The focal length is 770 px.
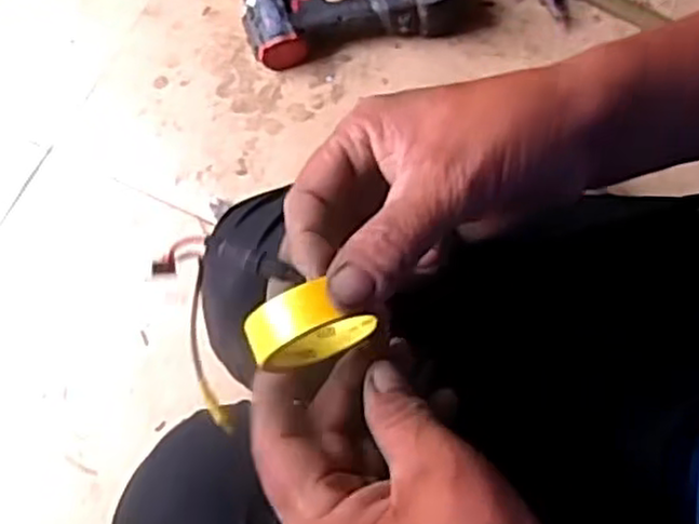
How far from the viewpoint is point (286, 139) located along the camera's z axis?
0.916 meters

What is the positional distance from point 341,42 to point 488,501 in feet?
2.454

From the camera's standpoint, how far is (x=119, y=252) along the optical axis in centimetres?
88.9

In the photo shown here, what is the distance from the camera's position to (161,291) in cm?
87.9

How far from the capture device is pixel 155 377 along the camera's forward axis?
849mm

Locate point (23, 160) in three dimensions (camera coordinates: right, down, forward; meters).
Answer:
(-0.373, -0.118, 0.929)

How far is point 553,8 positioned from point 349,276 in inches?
29.88

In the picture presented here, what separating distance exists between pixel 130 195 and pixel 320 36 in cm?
28.9

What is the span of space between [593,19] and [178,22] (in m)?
0.514

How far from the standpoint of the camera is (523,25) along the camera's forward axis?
3.050 ft

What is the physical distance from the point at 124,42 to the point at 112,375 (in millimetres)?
407

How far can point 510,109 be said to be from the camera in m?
0.304

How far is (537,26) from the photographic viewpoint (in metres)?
0.925

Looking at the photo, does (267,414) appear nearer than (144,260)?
Yes

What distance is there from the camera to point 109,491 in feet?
2.691

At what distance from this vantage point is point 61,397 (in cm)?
85.0

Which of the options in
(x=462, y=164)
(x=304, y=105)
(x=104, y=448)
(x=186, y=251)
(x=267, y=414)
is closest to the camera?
(x=462, y=164)

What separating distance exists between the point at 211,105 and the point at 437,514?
73.7 cm

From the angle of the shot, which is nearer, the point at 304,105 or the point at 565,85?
the point at 565,85

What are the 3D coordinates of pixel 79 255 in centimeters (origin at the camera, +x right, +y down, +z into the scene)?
(-29.7, -0.8, 89.1)

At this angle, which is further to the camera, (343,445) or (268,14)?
(268,14)

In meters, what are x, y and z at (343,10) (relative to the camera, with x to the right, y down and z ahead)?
(-0.005, -0.297, 0.904)

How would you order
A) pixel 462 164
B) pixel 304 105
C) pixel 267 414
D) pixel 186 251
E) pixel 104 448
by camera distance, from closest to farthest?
pixel 462 164 < pixel 267 414 < pixel 186 251 < pixel 104 448 < pixel 304 105
